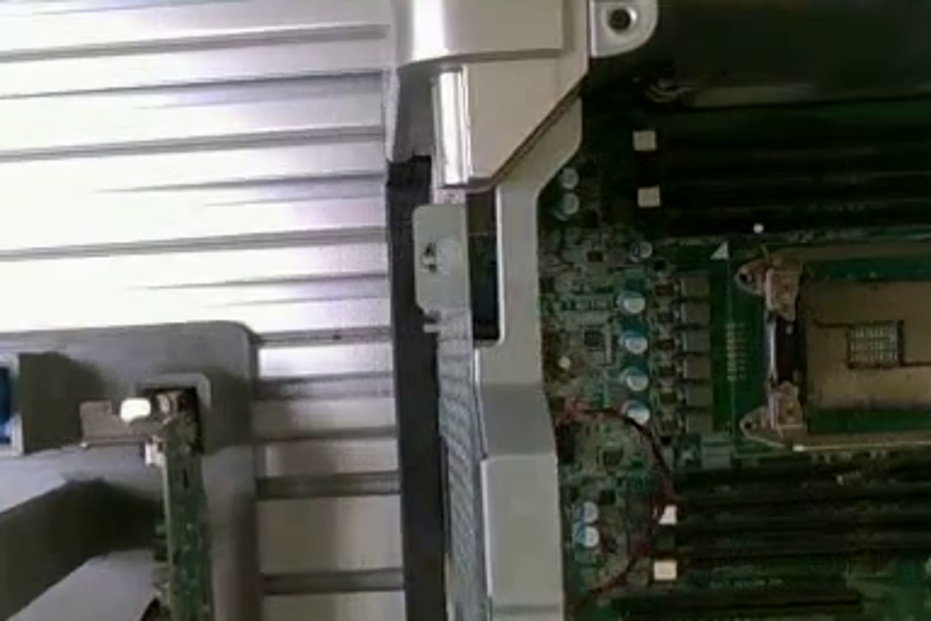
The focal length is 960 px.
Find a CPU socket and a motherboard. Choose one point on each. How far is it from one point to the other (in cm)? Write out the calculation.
CPU socket: at (878, 326), depth: about 35.4 cm
Motherboard: at (830, 318), depth: about 35.4 cm
Offset across the image: about 1.9 cm
Depth offset = 35.4 - 35.4 = 0.0 cm
Straight-line distance = sqrt(offset across the image^2 + depth offset^2) = sqrt(1.9^2 + 0.0^2) = 1.9 cm
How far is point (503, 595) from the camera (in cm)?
21.5
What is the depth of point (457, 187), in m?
0.224
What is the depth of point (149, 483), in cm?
38.3
